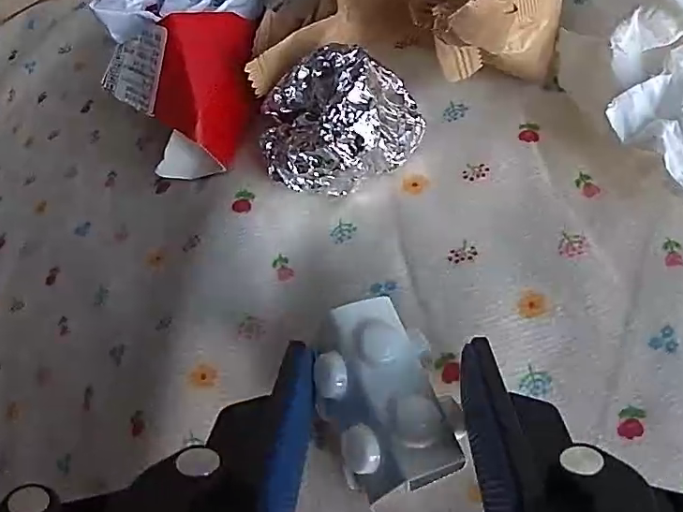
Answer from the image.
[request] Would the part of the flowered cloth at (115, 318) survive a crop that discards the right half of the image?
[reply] yes
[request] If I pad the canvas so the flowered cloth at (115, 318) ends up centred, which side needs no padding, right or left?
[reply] right
